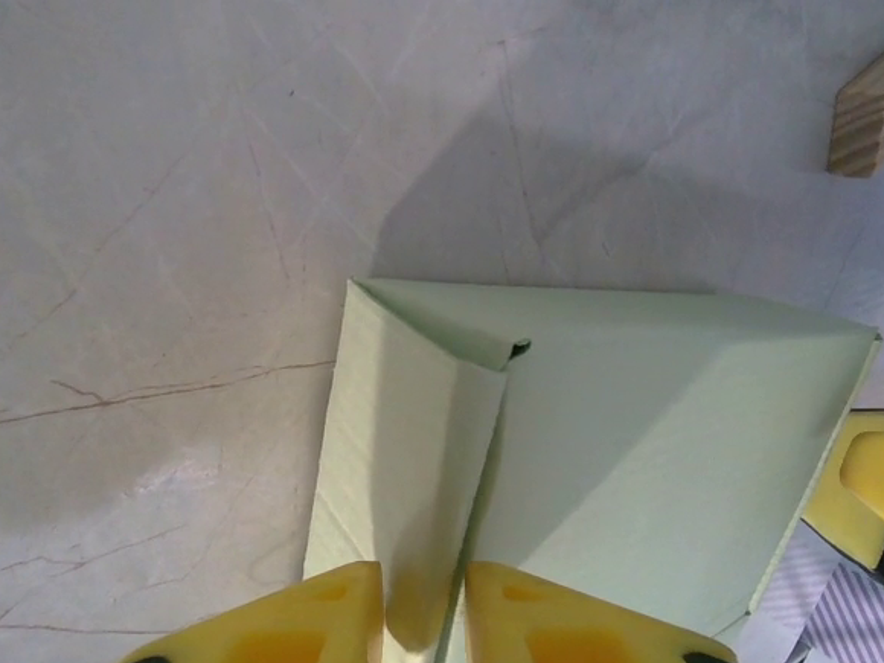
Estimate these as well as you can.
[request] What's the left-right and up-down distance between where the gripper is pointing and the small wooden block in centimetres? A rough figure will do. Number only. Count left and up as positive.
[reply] [-14, 6]
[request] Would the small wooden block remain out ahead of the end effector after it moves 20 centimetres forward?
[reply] Nope.
